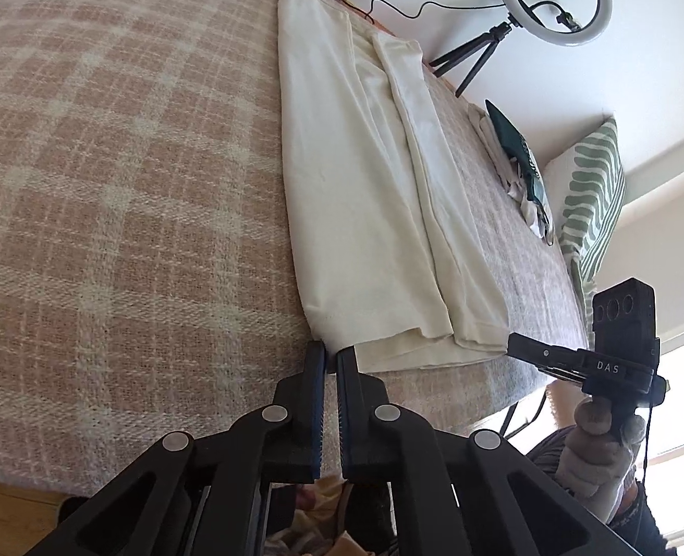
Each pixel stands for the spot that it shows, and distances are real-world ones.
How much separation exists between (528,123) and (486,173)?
504 mm

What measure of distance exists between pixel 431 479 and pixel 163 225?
0.366ft

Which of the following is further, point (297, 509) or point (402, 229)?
point (297, 509)

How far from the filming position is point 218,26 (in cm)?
15.6

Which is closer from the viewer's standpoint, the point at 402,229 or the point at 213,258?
the point at 213,258

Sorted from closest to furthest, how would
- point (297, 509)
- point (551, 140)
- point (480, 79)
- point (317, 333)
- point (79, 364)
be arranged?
1. point (79, 364)
2. point (317, 333)
3. point (297, 509)
4. point (480, 79)
5. point (551, 140)

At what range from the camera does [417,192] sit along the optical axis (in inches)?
8.73

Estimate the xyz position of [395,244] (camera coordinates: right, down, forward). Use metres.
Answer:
(0.030, -0.019, 0.178)

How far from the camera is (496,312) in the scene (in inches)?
8.86

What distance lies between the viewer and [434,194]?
22.9 centimetres

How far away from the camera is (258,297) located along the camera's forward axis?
0.116 meters

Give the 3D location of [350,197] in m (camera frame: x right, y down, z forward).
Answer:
(0.005, -0.042, 0.166)

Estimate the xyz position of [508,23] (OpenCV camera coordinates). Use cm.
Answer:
(31.1, -45.4, 38.1)

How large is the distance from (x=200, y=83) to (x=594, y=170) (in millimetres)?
996

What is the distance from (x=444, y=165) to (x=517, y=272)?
0.516 feet

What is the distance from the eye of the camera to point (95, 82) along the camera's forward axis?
0.091 meters

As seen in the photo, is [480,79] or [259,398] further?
[480,79]

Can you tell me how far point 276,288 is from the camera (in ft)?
0.401

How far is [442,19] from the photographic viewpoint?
0.427 meters

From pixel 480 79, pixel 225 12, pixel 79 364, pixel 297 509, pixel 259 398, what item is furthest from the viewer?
pixel 480 79

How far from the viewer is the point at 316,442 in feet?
0.249

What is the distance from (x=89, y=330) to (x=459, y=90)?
0.641 metres

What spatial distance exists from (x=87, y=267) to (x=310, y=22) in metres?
0.270
